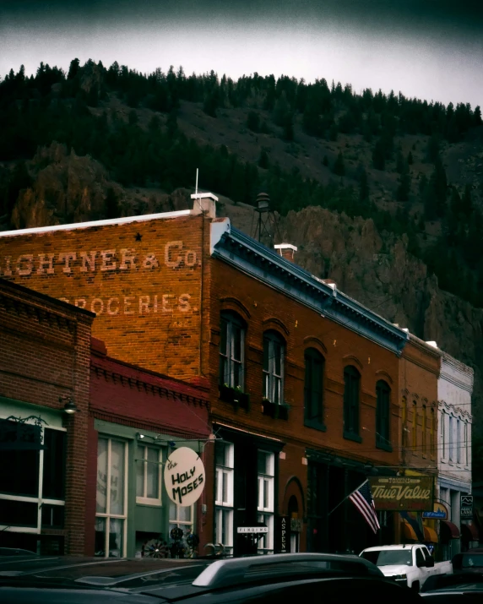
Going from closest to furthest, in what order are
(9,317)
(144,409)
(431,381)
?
(9,317) < (144,409) < (431,381)

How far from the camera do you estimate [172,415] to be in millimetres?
26516

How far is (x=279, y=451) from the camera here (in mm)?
32094

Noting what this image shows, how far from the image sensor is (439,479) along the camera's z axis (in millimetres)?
46250

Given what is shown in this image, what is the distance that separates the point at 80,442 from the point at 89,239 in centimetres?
868

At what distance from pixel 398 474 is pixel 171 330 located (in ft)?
51.9

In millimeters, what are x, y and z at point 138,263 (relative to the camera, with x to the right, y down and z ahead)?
(-2756, -1012, 29281)

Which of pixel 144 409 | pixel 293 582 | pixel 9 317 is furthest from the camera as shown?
pixel 144 409

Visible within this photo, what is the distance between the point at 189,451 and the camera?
75.5ft

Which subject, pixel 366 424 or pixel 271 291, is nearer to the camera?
pixel 271 291

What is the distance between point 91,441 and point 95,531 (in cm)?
204

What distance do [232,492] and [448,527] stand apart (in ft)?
60.1

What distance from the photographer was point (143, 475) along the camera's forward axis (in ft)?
83.6

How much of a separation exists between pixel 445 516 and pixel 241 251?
639 inches

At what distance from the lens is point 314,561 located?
4.24 m

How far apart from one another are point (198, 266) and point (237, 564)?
81.9 feet

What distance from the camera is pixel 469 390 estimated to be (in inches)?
2040

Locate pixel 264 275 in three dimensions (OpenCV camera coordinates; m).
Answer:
(0.67, -0.75, 31.64)

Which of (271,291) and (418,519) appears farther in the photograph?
(418,519)

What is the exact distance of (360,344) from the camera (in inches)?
1527

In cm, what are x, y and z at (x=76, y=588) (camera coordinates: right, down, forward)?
(-51, 88, 339)

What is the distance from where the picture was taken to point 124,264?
29438 millimetres

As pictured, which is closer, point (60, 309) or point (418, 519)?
point (60, 309)
